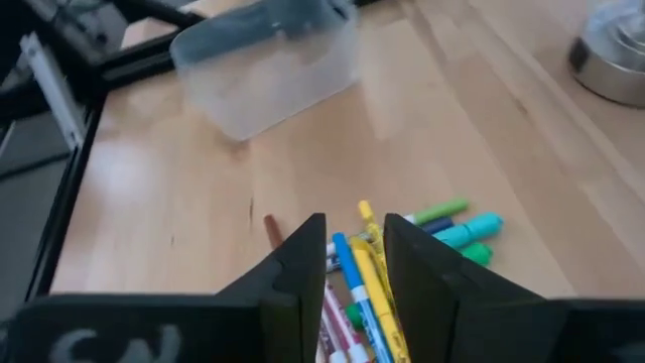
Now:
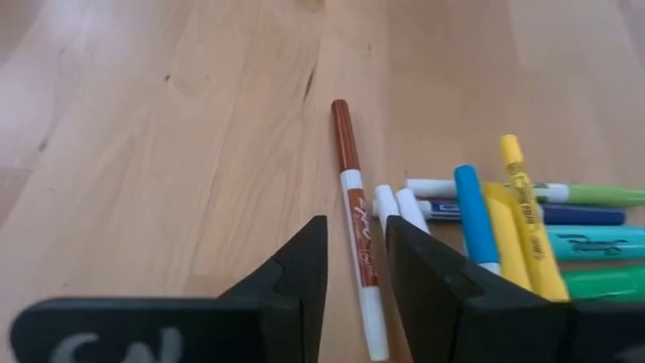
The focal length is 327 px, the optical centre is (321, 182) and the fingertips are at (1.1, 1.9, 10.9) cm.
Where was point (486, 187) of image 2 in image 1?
[350, 241]
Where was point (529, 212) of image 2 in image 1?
[377, 246]
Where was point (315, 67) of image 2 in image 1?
[252, 196]
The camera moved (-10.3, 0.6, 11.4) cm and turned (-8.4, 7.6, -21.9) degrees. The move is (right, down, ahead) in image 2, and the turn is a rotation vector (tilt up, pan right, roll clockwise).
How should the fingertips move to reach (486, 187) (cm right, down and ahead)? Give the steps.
Same point in image 1: (350, 241)
Lens distortion: small
Without the rotation = (350, 241) rotated by (8.4, -7.6, 21.9) degrees = (293, 192)
Shift in x = 293 - 486 = -193 px
Pixels from centre = 293 - 321 = -28 px
Depth = (focal length * move right - pixels from centre * move ahead) / shift = (327 * (-10.3) - (-28) * 11.4) / (-193) = (-3368.1 - (-319.2)) / (-193) = -3048.9 / (-193) = 15.8 cm
Right of the camera = (x - centre x) * depth / focal length = (486 - 321) * 15.8 / 327 = 8.0 cm
Down from the camera = (y - centre y) * depth / focal length = (187 - 182) * 15.8 / 327 = 0.2 cm
Offset = (right, down, depth) - fingertips = (8.0, 0.2, 15.8) - (1.1, 1.9, 10.9) = (6.9, -1.7, 4.9) cm
Would closing now pinch that exact spot? no
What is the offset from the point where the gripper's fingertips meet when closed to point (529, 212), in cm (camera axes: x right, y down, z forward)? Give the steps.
Same point in image 1: (377, 246)
Lens distortion: small
Without the rotation = (377, 246) rotated by (8.4, -7.6, 21.9) degrees = (315, 206)
Shift in x = 315 - 529 = -214 px
Pixels from centre = 315 - 321 = -6 px
Depth = (focal length * move right - pixels from centre * move ahead) / shift = (327 * (-10.3) - (-6) * 11.4) / (-214) = (-3368.1 - (-68.4)) / (-214) = -3299.7 / (-214) = 15.4 cm
Right of the camera = (x - centre x) * depth / focal length = (529 - 321) * 15.4 / 327 = 9.8 cm
Down from the camera = (y - centre y) * depth / focal length = (212 - 182) * 15.4 / 327 = 1.4 cm
Offset = (right, down, depth) - fingertips = (9.8, 1.4, 15.4) - (1.1, 1.9, 10.9) = (8.7, -0.5, 4.5) cm
Would closing now pinch that exact spot? no
